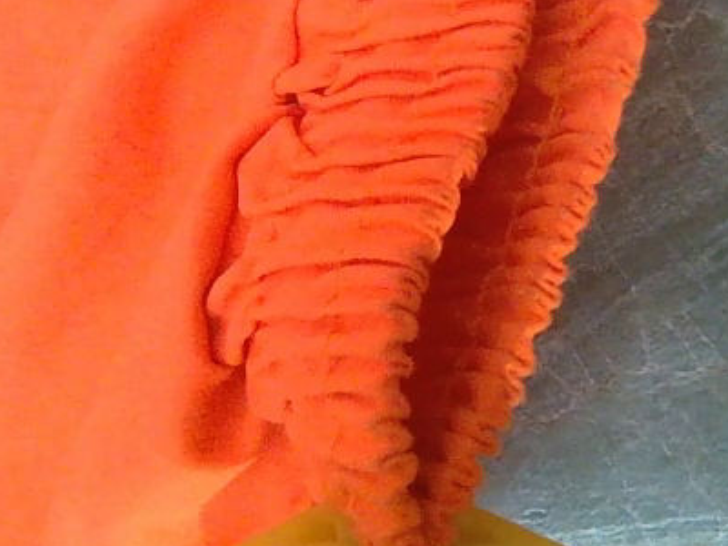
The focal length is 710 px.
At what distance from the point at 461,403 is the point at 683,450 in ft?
0.304

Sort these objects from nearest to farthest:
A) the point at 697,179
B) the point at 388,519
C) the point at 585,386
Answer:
1. the point at 388,519
2. the point at 697,179
3. the point at 585,386

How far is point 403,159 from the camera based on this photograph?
0.272ft

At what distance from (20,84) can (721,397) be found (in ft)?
0.657

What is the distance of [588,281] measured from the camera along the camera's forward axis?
0.497ft

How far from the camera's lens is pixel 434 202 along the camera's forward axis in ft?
0.262

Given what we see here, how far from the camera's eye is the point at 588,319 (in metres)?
0.153

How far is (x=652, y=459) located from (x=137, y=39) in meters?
0.149

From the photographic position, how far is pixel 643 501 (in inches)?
6.15

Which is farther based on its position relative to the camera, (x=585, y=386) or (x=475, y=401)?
(x=585, y=386)

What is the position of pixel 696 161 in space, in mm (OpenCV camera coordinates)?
(65, -22, 135)

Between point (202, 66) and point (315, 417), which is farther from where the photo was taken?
point (202, 66)

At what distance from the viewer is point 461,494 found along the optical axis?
80 mm

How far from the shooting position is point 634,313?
14.8 cm

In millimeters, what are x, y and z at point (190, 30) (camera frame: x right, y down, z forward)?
(-38, -53, 157)

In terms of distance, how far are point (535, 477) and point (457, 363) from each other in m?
0.099

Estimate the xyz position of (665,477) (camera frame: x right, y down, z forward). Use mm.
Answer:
(66, 45, 153)

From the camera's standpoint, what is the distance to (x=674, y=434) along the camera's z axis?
15.0cm

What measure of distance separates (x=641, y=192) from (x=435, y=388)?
82 mm

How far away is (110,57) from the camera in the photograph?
167 mm

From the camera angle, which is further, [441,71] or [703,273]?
[703,273]

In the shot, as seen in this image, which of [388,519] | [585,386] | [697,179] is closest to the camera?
[388,519]

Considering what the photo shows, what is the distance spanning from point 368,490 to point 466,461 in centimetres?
1.2
